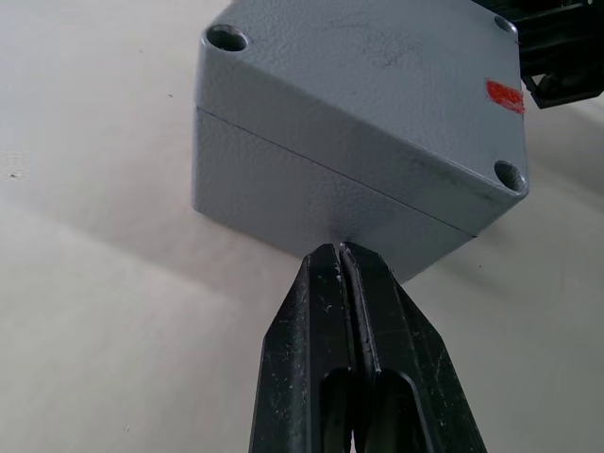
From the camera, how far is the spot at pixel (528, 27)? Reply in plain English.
The distance from the camera to the spot at pixel (528, 27) is 12.1 cm.
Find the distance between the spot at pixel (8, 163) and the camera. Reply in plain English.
The depth at the spot at pixel (8, 163) is 10.6 cm.
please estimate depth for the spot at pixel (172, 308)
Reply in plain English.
The estimated depth of the spot at pixel (172, 308) from the camera is 9.8 cm.
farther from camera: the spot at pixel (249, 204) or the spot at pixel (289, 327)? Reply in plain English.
Of the spot at pixel (249, 204) and the spot at pixel (289, 327), the one with the larger depth is the spot at pixel (249, 204).
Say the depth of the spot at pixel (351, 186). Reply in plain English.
The photo places the spot at pixel (351, 186) at a depth of 7.9 cm.
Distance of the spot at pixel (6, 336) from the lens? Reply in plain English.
As far as I can tell, the spot at pixel (6, 336) is 8.5 cm from the camera.
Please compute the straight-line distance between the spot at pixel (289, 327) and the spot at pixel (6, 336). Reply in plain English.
distance from the spot at pixel (289, 327) to the spot at pixel (6, 336) is roughly 7.0 cm
